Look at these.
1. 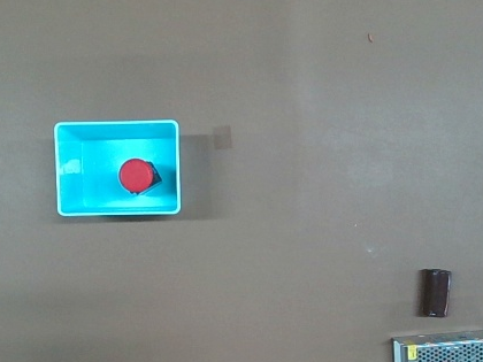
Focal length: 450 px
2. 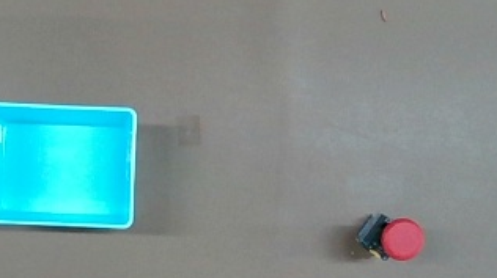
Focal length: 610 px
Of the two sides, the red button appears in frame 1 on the left.
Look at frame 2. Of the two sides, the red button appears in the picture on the right.
